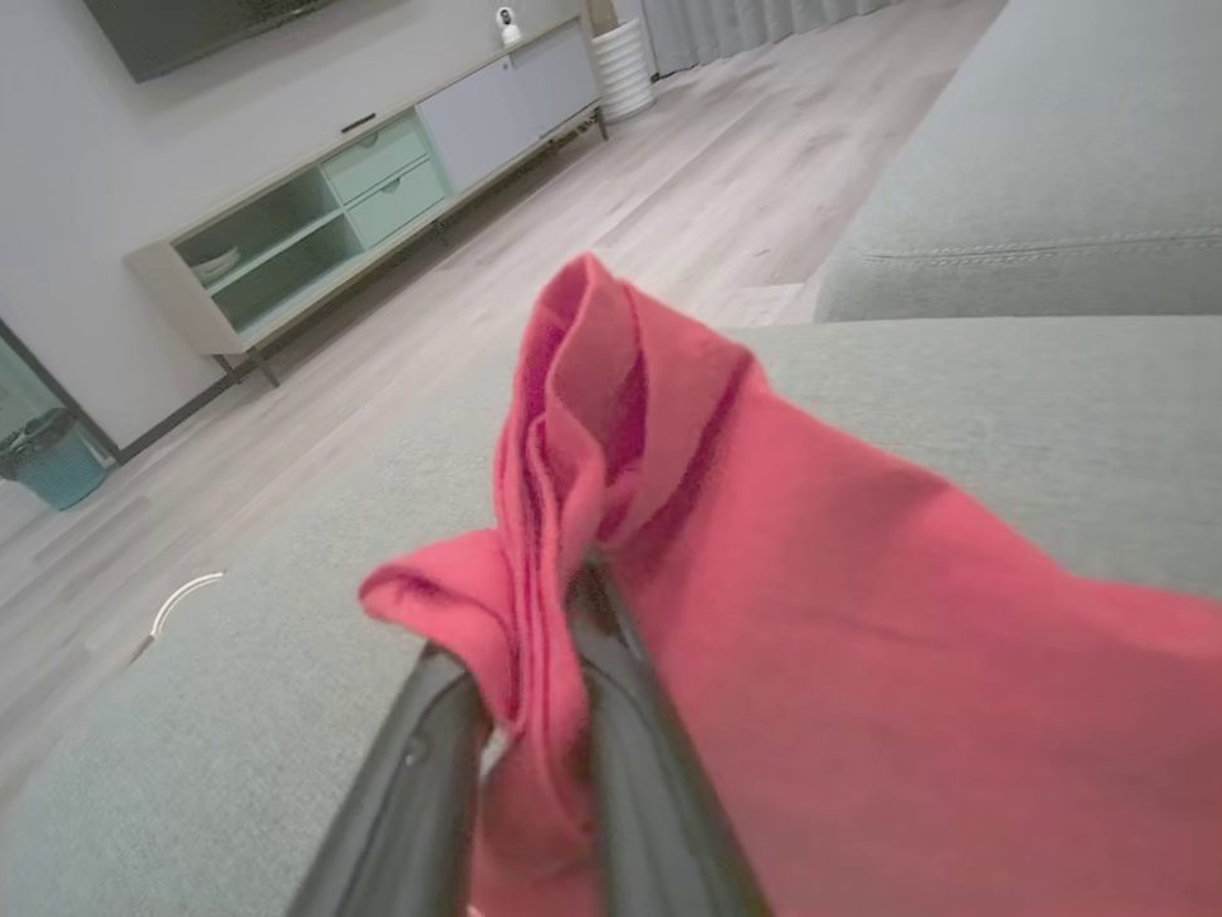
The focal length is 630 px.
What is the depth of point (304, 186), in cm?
202.1
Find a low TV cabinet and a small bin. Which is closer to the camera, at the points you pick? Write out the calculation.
Low TV cabinet: pixel (373, 190), depth ~ 210.1 cm
Small bin: pixel (45, 455), depth ~ 183.0 cm
Compare the depths: 183.0 < 210.1
Answer: small bin
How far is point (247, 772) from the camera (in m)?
0.255
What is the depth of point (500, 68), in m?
2.332
